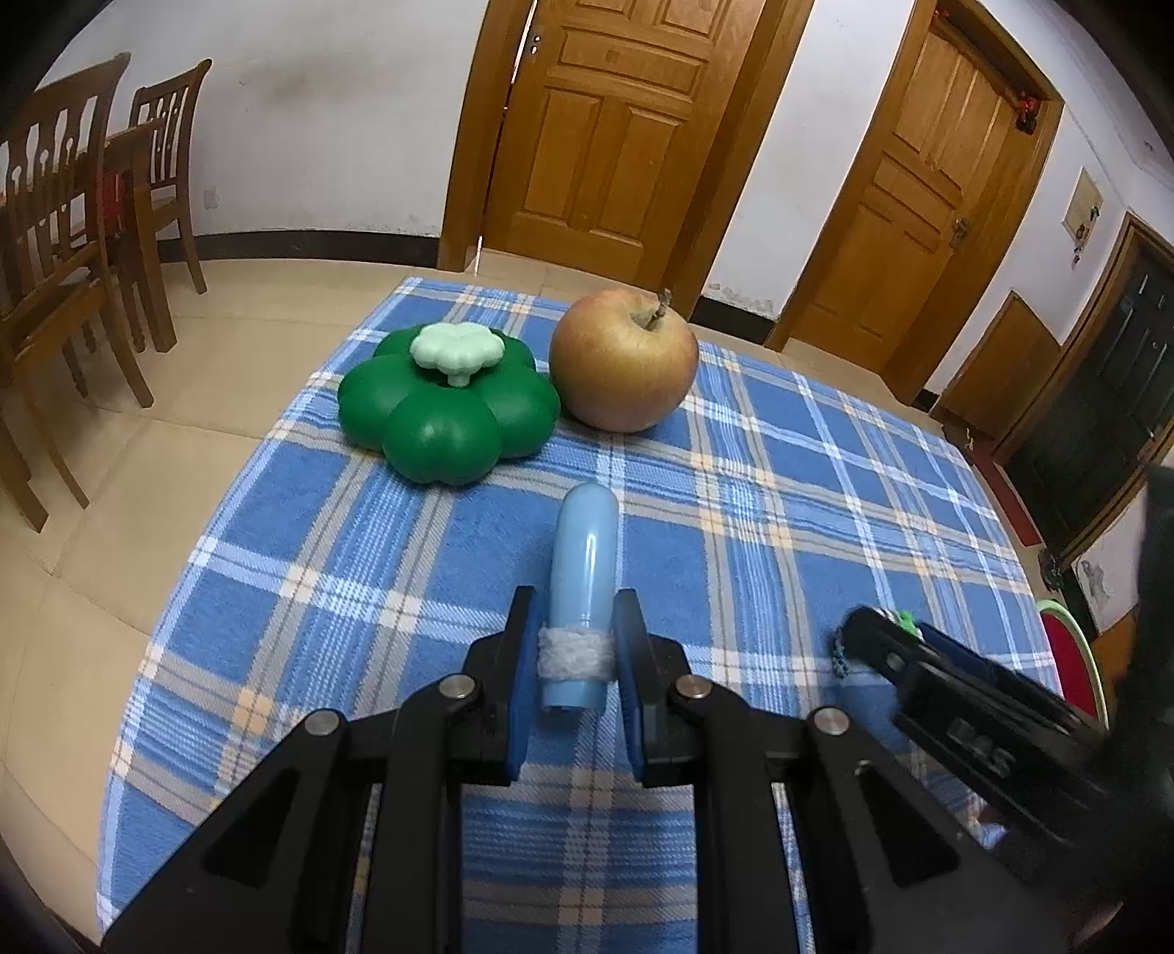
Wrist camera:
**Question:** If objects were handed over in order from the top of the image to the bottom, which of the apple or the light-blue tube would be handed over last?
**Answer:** The light-blue tube

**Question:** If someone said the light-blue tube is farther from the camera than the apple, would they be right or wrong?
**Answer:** Wrong

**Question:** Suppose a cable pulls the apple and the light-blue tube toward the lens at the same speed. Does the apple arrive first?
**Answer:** No

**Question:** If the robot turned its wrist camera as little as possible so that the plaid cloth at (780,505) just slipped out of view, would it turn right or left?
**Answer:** Left

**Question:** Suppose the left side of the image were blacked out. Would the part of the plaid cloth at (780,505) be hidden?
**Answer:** No

